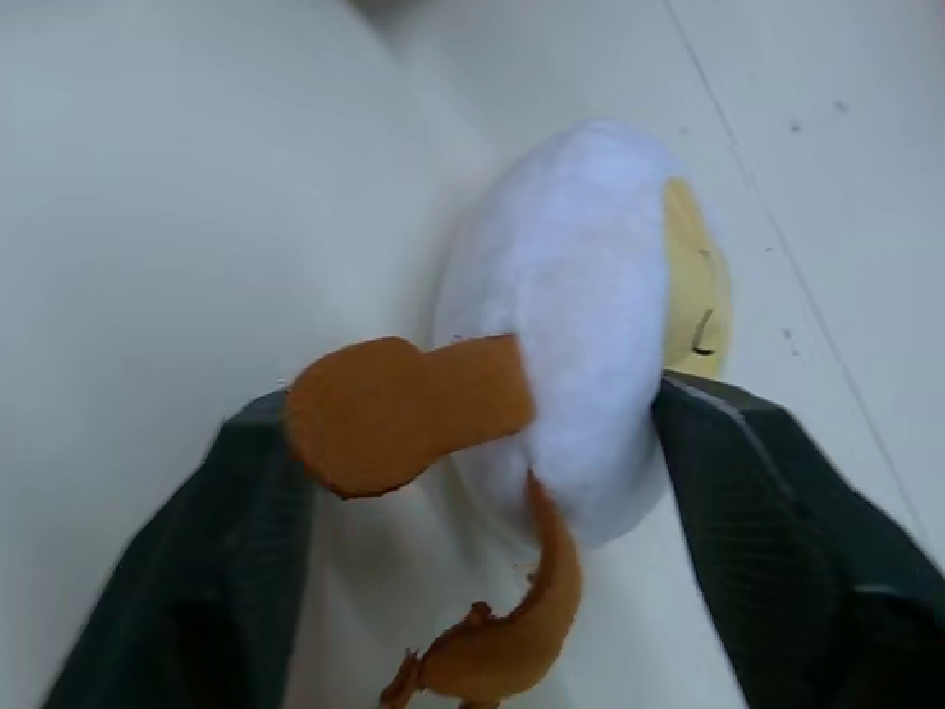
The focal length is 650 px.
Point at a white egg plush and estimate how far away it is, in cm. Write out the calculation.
Pixel: (560, 256)
Opposite edges: (435, 323), (665, 338)
Size in pixels = √((665 − 435)² + (338 − 323)²) = 230 px
Physical size ≈ 3.5 cm
Depth = focal length × physical size / size in pixels = 650 × 3.5 / 230 = 9.9 cm
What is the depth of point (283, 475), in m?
0.071
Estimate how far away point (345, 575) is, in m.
0.103
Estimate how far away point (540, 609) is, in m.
0.085
